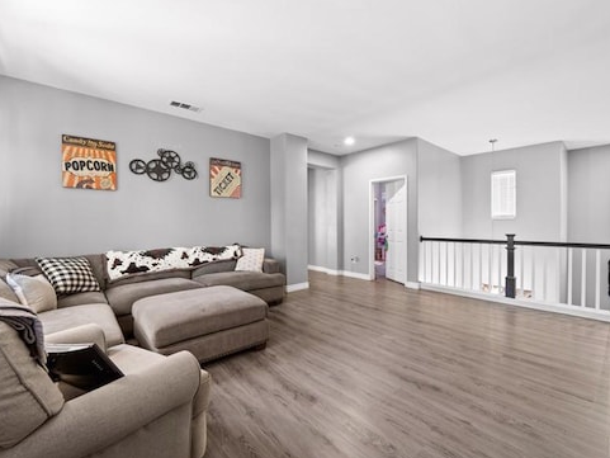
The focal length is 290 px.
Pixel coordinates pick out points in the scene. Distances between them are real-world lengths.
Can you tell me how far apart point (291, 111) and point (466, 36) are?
2239mm

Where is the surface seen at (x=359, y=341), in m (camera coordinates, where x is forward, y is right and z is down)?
(2.83, 0.54, 1.08)

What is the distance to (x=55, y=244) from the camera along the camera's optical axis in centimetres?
342

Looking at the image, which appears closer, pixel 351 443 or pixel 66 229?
pixel 351 443

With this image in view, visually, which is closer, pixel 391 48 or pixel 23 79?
pixel 391 48

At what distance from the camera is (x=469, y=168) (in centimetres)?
650

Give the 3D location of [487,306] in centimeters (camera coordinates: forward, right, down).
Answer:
(382, 247, 103)

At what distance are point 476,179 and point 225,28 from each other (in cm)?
620

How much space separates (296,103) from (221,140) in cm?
156

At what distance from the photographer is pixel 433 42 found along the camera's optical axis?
2270 millimetres

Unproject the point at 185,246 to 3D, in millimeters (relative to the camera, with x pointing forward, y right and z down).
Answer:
(4320, -1682, 242)

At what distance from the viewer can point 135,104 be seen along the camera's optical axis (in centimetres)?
380

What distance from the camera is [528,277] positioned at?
19.0 feet

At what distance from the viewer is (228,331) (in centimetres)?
254

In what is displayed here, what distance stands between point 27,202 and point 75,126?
97 cm

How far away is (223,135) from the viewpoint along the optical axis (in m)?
4.64

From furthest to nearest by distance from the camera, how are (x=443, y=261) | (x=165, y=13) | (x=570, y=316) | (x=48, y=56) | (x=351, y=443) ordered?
(x=443, y=261) → (x=570, y=316) → (x=48, y=56) → (x=165, y=13) → (x=351, y=443)

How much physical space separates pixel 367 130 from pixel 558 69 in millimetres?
2515

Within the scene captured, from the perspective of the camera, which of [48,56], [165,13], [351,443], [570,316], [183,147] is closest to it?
[351,443]

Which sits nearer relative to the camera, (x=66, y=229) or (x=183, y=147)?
(x=66, y=229)

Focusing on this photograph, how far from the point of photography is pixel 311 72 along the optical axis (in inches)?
113

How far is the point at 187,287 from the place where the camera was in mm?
3394

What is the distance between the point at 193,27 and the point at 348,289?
4.10 metres
